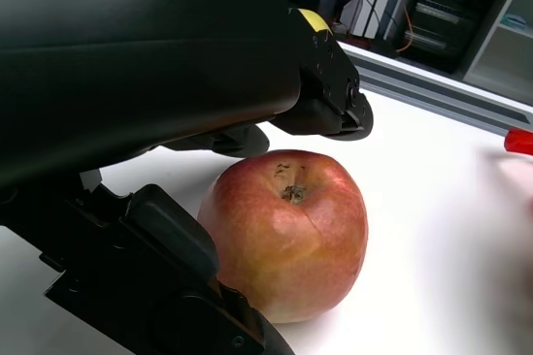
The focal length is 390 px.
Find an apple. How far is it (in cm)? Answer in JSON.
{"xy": [284, 231], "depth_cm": 12.7}
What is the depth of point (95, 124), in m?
0.060
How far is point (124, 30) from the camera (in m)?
0.059
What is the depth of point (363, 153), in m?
0.288
